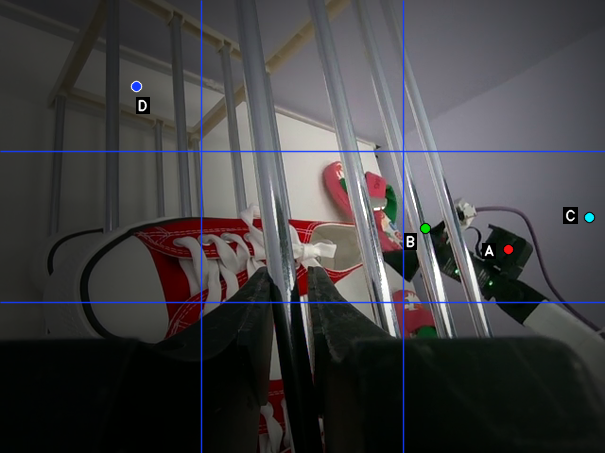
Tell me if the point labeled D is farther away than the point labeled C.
no

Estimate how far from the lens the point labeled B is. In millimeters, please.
about 212 mm

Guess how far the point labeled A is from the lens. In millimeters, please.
about 596 mm

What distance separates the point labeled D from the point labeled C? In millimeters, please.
about 846 mm

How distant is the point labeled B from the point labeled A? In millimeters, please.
about 464 mm

